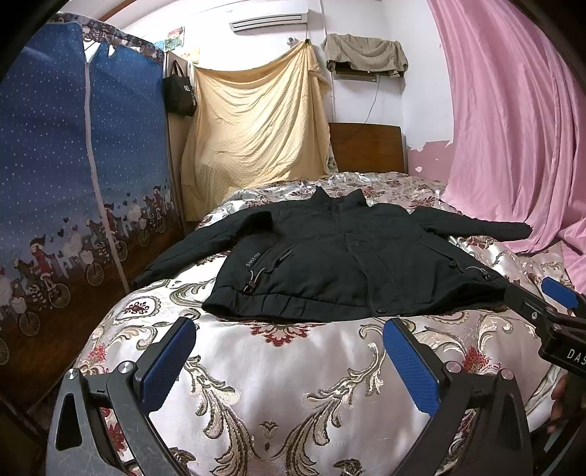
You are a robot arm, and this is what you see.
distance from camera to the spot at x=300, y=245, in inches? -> 17.3 in
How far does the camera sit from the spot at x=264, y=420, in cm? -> 12.5 cm
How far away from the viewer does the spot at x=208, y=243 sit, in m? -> 0.460 m
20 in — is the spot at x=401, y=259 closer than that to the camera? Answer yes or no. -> Yes
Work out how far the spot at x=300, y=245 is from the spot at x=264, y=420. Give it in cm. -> 34.3 cm
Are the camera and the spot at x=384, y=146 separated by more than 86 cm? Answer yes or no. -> Yes
